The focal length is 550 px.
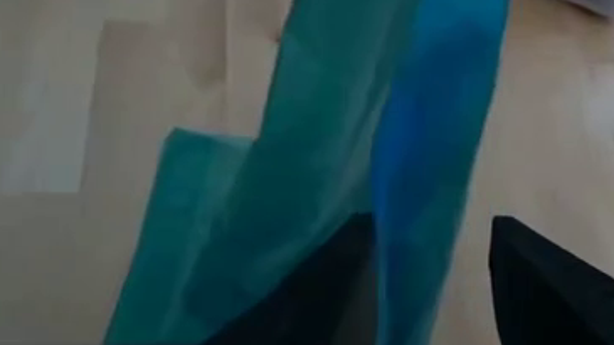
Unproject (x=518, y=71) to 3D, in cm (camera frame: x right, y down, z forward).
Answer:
(19.0, -9.0, 46.2)

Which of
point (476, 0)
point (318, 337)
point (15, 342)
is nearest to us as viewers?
point (318, 337)

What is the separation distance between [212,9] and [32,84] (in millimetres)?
142

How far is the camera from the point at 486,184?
40.6cm

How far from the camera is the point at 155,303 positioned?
1.095ft

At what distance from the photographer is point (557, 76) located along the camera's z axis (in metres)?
0.465

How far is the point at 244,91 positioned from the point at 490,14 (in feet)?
0.981

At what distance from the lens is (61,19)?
0.426 metres

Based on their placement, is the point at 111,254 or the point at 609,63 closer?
the point at 111,254

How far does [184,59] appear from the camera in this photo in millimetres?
420

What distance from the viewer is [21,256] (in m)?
0.340

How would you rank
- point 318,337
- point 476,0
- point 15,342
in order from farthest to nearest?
point 15,342 → point 476,0 → point 318,337

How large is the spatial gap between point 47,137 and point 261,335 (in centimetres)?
35.4

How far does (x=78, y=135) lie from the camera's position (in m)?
0.380

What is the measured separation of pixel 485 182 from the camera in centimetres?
40.7

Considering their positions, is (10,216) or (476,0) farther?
(10,216)

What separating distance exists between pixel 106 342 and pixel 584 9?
512mm

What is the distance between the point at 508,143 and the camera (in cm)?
42.6

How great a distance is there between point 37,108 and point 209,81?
112mm

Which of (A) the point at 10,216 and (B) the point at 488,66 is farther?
(A) the point at 10,216

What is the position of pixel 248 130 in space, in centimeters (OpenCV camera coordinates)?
(-4.1, -3.1, 39.9)

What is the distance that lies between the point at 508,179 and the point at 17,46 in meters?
0.372

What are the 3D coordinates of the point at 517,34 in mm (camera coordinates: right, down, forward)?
(199, -131, 487)
